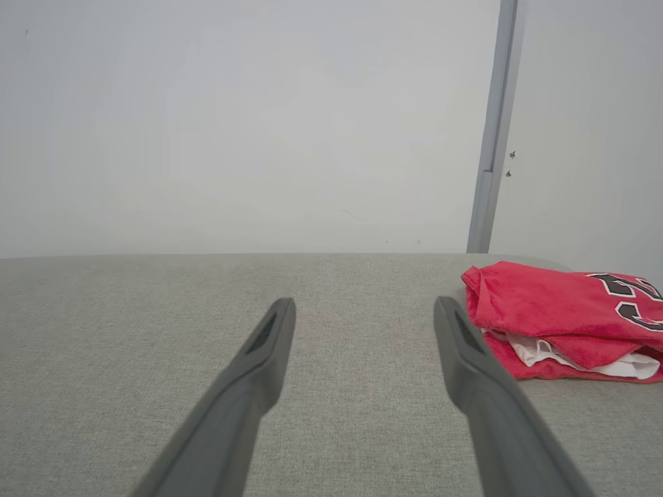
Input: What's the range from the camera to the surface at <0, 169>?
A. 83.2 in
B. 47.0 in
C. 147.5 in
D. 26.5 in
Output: D.
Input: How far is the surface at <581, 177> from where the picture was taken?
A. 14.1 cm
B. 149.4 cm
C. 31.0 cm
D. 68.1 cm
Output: D.
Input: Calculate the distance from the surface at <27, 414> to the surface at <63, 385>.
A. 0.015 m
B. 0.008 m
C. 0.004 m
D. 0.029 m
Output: D.
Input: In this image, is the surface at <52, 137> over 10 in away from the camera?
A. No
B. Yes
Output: B.
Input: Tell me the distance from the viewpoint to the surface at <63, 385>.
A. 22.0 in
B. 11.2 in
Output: B.
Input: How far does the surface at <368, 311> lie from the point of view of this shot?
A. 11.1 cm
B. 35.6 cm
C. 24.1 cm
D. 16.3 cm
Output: B.
